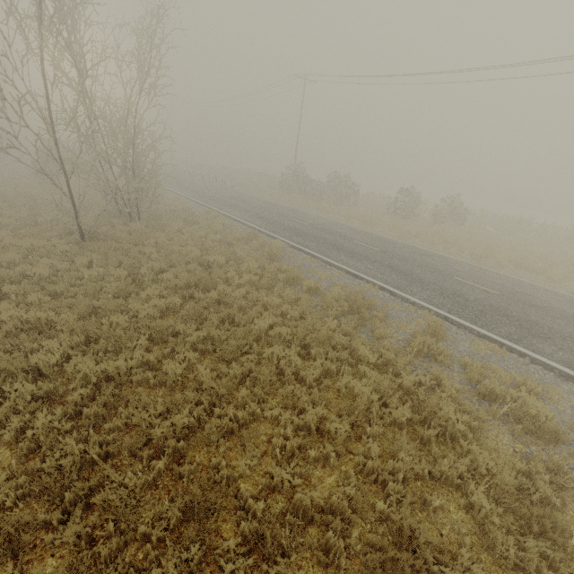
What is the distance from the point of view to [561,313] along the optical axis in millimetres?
10453

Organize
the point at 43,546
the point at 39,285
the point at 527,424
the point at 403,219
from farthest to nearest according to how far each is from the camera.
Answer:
the point at 403,219, the point at 39,285, the point at 527,424, the point at 43,546

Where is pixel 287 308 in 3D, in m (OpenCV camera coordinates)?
(0.01, 0.70, 9.17)

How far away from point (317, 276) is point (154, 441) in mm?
8807

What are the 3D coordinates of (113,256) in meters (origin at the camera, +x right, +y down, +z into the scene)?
(-6.95, -1.24, 11.49)

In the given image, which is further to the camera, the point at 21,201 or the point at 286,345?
the point at 21,201

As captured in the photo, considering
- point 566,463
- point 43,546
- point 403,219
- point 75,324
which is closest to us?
point 43,546

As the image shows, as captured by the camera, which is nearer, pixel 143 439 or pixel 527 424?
pixel 143 439

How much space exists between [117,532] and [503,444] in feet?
22.2

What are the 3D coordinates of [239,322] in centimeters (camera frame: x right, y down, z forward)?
(-141, 104, 842)

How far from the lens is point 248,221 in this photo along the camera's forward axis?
1930 cm

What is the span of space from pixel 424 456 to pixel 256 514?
297 centimetres

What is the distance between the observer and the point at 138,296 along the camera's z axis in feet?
29.6

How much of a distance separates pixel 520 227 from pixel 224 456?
3014 cm

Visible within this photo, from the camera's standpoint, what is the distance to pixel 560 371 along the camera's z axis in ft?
24.8

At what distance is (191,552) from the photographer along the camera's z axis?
135 inches

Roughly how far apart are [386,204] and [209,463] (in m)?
29.7

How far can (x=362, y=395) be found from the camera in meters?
5.71

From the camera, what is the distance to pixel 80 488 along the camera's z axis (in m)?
4.08

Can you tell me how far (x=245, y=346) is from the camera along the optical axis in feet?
23.7

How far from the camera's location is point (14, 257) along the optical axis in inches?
396

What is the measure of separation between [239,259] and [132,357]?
745cm

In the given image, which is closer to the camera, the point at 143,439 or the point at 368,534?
the point at 368,534
